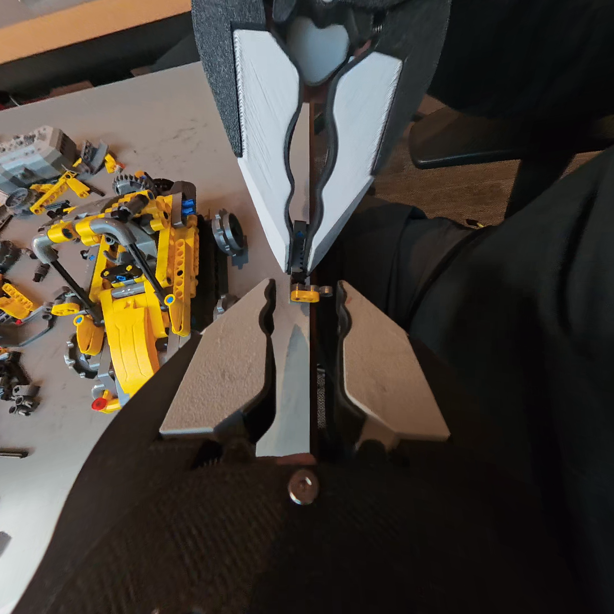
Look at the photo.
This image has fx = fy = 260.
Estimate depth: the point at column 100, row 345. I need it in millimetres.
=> 174 mm
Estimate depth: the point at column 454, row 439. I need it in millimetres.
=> 62 mm
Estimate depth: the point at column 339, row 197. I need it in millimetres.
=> 125 mm
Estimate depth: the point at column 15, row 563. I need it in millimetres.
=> 167 mm
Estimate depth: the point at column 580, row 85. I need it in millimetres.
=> 197 mm
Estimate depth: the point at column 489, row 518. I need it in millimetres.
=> 48 mm
